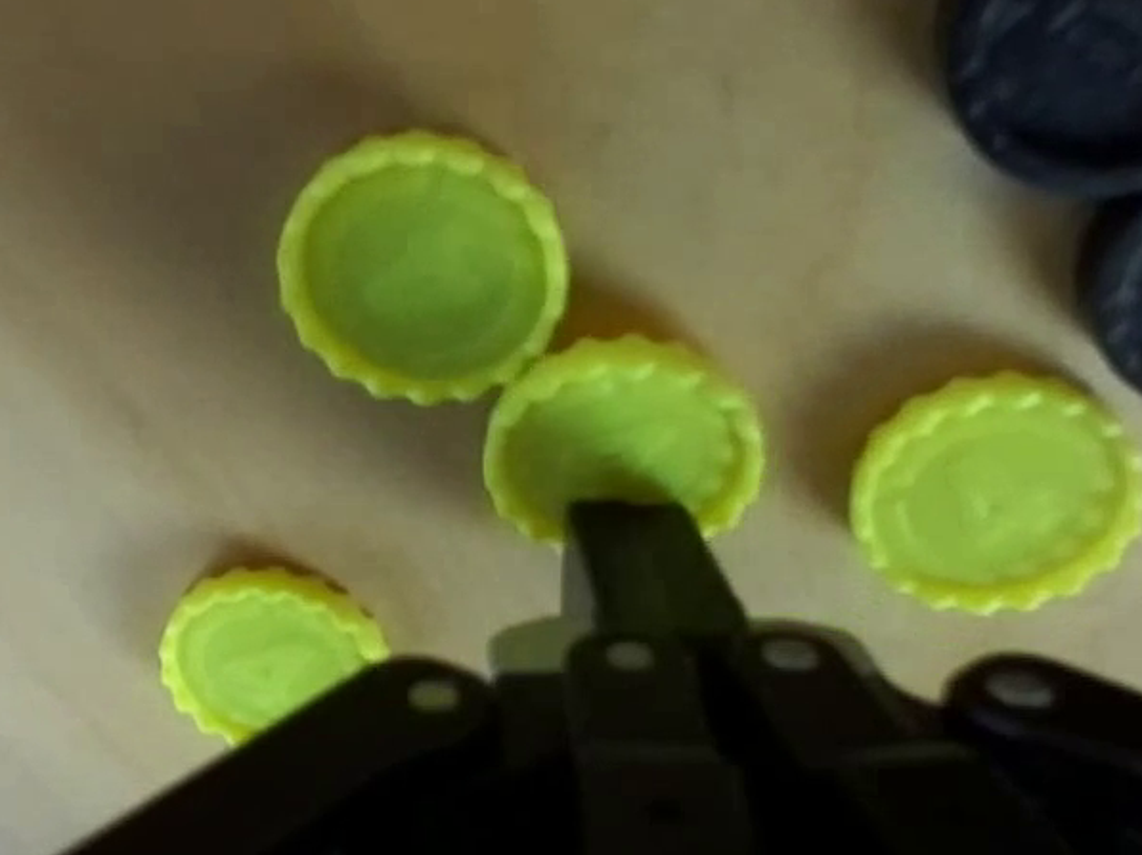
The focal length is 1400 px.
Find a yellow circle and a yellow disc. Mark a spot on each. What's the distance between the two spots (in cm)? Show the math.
Yellow circle: at (423, 272), depth ≈ 15.3 cm
Yellow disc: at (1001, 477), depth ≈ 15.9 cm
Difference across the image ≈ 6.9 cm
Depth difference = 15.9 - 15.3 = 0.6 cm
Total distance = √(difference across the image² + depth difference²) = √(6.9² + 0.6²) = 6.9 cm
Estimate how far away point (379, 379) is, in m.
0.161
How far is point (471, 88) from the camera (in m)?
0.146
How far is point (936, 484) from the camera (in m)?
0.160
